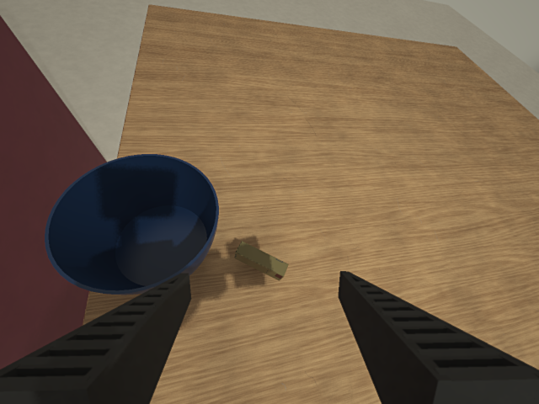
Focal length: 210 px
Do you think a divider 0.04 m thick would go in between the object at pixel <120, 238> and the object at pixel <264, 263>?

No.

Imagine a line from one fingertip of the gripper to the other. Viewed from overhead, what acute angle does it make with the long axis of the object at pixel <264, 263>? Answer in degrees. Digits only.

25

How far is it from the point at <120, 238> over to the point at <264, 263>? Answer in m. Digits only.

0.16

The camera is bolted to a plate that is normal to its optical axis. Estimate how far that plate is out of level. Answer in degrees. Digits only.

32

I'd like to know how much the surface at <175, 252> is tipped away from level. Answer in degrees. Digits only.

0

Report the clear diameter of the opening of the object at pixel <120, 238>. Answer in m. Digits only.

0.12

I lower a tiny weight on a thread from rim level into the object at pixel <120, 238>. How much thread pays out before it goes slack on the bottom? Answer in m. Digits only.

0.08

